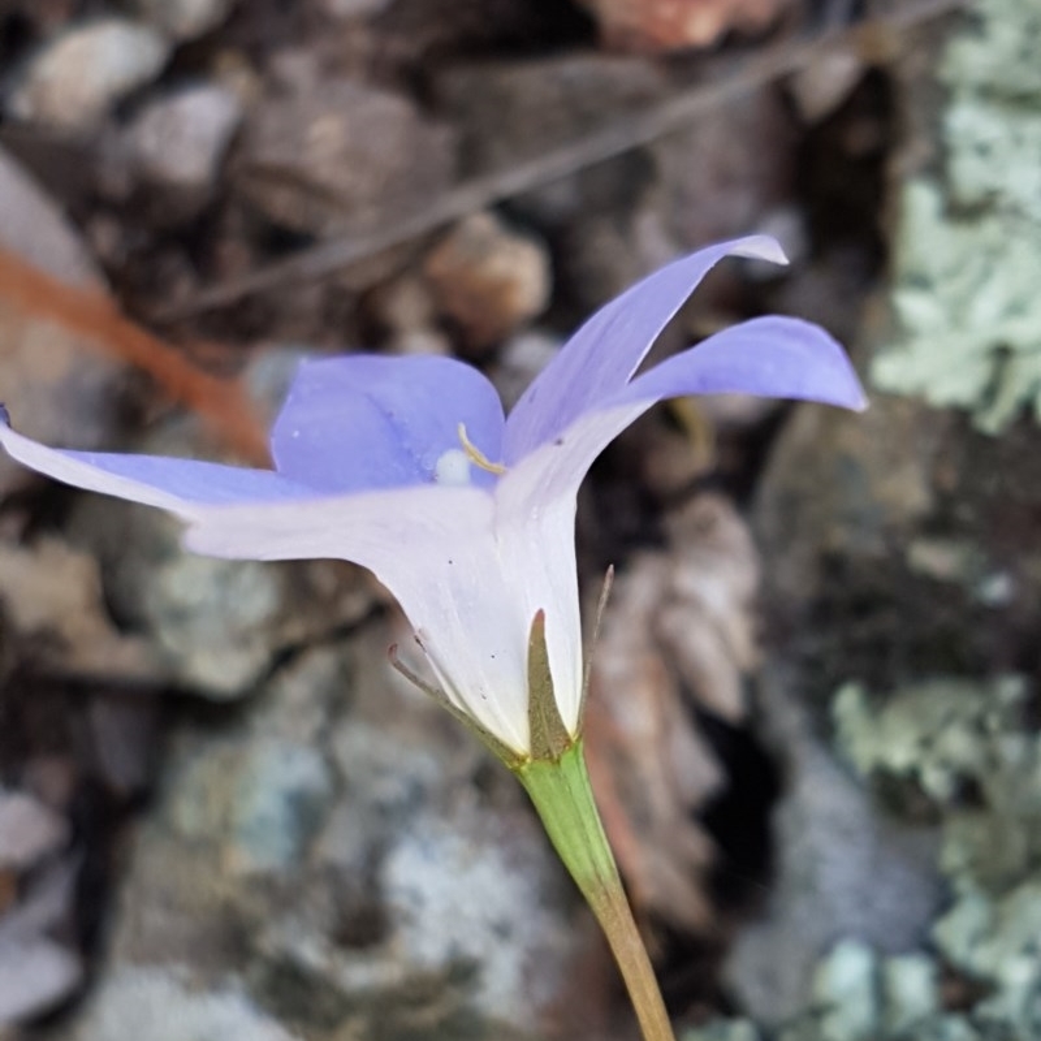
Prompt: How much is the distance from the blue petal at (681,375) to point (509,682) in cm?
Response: 1.6

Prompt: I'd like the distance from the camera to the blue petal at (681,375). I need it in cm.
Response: 5.6

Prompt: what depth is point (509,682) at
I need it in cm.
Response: 6.7

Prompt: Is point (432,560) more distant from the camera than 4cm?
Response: yep

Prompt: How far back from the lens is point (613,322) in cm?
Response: 6.6

